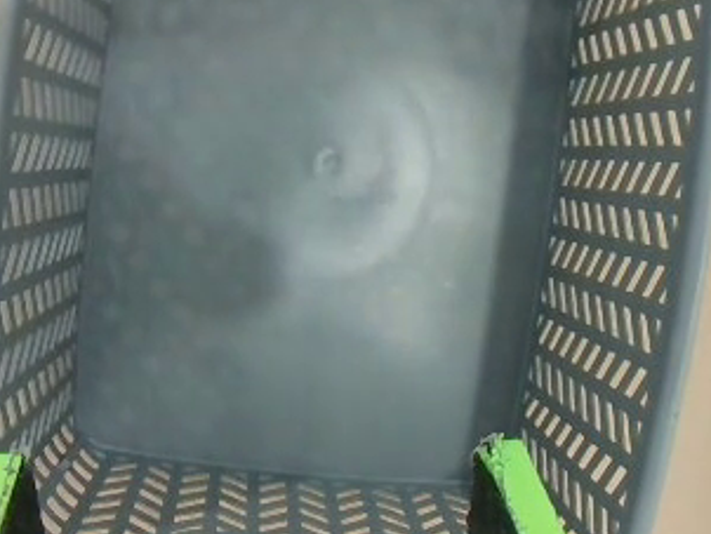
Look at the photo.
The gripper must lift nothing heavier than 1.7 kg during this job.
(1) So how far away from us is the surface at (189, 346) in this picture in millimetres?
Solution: 368mm
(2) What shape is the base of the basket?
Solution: The base of the basket is roughly rectangular.
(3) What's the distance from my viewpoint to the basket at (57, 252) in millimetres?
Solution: 315mm
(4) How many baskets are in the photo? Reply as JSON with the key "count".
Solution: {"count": 1}
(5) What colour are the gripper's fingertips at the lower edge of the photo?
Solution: Bright green
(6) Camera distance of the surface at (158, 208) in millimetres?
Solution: 358mm
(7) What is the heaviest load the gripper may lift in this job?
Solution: The gripper may lift at most 1.7 kg.
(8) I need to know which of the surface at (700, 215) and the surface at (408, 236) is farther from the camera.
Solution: The surface at (408, 236)
